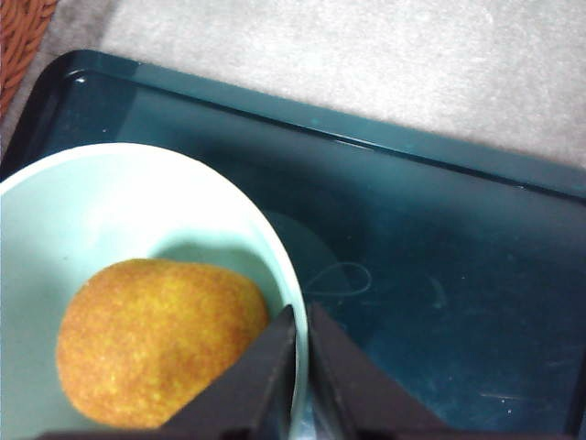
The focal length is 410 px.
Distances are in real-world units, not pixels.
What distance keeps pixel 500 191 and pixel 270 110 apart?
95 millimetres

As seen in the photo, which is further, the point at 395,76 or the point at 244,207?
the point at 395,76

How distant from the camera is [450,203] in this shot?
15.5 cm

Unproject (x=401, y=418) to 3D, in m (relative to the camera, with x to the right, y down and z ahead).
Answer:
(0.017, 0.033, 0.068)

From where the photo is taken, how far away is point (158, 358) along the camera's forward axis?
0.387 feet

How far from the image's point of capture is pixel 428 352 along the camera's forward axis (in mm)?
148

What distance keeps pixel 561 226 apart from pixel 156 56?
0.19 metres

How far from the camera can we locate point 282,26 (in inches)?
7.31

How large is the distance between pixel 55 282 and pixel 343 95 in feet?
0.44

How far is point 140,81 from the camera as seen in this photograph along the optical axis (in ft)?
0.62

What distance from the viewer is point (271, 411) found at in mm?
80

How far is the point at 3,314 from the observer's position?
0.14m

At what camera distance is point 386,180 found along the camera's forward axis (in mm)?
162

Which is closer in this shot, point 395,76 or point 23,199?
point 23,199

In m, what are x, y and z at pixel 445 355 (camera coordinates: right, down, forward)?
(0.051, 0.048, 0.147)

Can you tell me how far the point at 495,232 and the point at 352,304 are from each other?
5.9 cm

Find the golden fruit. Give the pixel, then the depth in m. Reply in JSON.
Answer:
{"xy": [157, 340], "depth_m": 0.119}

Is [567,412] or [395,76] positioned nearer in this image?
[567,412]
